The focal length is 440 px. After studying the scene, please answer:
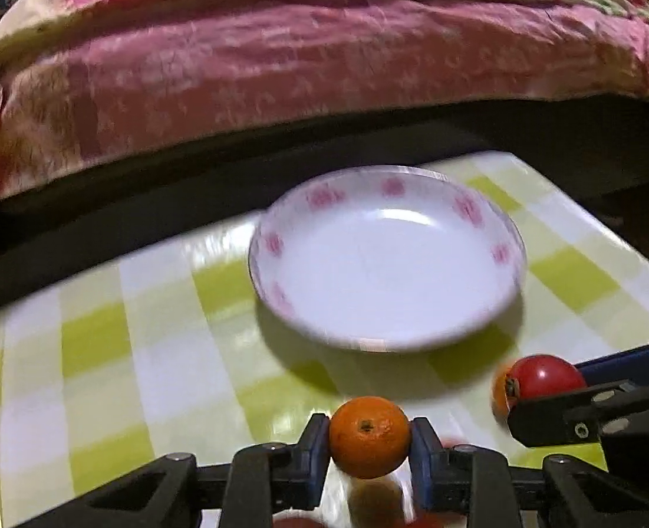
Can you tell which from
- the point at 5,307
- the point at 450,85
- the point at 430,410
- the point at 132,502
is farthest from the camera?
the point at 450,85

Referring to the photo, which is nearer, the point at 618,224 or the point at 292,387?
the point at 292,387

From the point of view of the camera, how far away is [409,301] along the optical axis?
0.28 m

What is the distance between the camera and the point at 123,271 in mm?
328

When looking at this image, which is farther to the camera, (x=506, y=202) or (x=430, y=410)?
(x=506, y=202)

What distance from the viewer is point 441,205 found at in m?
0.34

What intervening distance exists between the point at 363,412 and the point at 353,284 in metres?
0.15

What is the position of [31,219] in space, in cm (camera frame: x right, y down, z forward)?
(-25.2, -4.6, 31.4)

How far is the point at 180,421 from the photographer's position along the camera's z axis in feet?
0.75

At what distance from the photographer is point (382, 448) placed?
0.14 m

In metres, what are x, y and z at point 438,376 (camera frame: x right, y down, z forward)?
(0.066, 0.065, 0.243)

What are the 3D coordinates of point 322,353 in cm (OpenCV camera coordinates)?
(-0.1, 5.4, 26.3)

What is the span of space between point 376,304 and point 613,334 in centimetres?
16.5

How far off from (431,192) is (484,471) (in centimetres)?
28.0

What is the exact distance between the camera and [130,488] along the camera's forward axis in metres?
0.08

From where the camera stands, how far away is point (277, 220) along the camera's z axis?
1.056ft

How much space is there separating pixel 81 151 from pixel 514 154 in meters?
0.43

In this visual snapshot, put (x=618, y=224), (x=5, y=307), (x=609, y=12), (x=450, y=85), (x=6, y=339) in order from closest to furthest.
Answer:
(x=6, y=339) → (x=5, y=307) → (x=450, y=85) → (x=609, y=12) → (x=618, y=224)

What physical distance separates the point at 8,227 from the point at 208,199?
0.19 m

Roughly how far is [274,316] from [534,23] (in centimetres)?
40.8

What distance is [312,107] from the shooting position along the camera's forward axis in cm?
35.6

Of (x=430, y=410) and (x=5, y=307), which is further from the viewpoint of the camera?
(x=5, y=307)

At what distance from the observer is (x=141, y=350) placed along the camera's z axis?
27.0 centimetres
